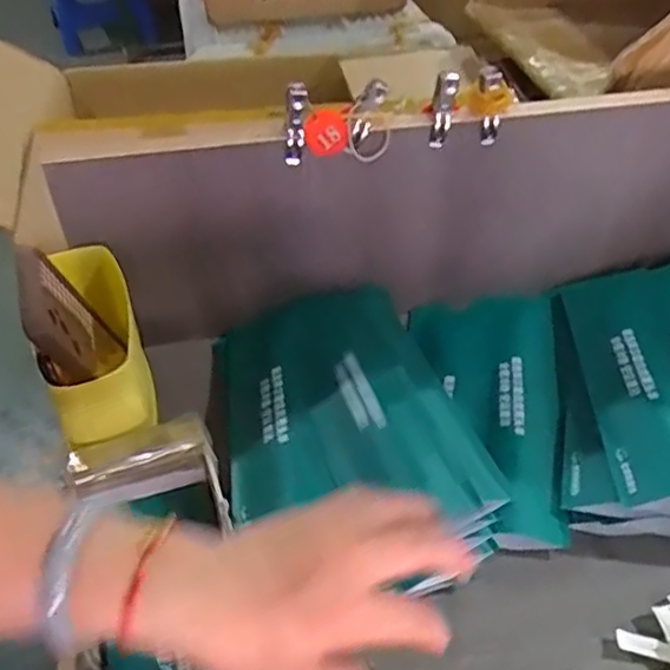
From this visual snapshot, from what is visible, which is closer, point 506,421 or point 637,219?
point 506,421

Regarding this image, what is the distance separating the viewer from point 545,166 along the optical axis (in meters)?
0.610

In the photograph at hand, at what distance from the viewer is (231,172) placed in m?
0.553

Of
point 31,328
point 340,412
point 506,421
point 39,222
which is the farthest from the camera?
point 39,222

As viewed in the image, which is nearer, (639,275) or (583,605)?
(583,605)

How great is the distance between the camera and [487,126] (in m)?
0.564

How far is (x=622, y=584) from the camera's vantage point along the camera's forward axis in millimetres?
499

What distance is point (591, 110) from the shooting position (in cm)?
57.8

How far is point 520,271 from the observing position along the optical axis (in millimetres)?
688

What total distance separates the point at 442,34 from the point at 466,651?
911 mm

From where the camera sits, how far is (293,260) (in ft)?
2.089

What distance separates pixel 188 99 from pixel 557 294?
1.887ft

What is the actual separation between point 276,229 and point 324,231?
4.3 cm

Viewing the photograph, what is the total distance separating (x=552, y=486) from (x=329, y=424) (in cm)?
17.6

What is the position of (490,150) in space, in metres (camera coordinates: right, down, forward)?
(0.127, -0.151, 0.584)

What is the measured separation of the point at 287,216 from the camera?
0.599m

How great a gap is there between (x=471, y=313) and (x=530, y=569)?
0.262 meters

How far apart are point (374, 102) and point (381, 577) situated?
35.5cm

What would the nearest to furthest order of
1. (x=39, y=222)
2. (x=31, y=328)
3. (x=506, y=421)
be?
(x=31, y=328)
(x=506, y=421)
(x=39, y=222)

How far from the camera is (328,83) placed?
2.961 feet

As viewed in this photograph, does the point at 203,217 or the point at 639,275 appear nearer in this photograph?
the point at 203,217

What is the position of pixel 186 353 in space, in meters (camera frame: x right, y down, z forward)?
(-0.139, 0.017, 0.670)

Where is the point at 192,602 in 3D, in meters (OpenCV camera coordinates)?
(-0.063, 0.119, 0.317)
